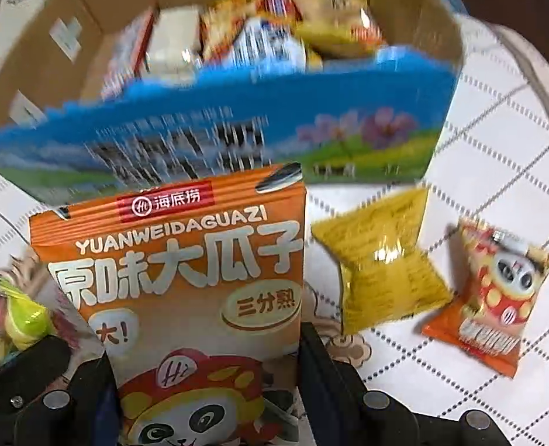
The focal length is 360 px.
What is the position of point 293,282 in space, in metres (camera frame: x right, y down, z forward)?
(0.005, 0.015, 0.093)

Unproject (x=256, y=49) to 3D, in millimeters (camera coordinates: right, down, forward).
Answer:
(-10, -141, 271)

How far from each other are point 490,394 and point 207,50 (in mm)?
366

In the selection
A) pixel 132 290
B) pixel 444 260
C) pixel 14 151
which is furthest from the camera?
pixel 444 260

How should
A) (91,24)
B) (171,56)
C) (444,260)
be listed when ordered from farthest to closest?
(91,24) > (171,56) > (444,260)

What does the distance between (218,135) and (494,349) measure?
0.23 meters

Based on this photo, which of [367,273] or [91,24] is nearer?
[367,273]

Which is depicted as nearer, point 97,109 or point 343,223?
point 97,109

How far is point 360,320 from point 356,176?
0.10 m

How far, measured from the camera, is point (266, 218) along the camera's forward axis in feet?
0.28

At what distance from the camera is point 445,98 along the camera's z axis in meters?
0.16

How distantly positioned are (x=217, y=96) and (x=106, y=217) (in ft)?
0.35

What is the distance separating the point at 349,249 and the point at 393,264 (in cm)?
3.1

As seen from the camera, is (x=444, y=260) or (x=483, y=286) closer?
(x=483, y=286)

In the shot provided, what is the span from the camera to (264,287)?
91 millimetres

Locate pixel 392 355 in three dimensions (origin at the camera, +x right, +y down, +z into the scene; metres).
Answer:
(0.088, 0.093, 0.240)

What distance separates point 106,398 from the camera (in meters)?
0.07

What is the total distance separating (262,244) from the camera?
8.8cm

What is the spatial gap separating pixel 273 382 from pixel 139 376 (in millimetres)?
39

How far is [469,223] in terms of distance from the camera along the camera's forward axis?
9.19 inches

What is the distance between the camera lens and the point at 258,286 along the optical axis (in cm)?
9.1

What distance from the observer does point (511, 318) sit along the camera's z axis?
19.6 cm

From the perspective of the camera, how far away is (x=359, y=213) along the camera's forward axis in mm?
245
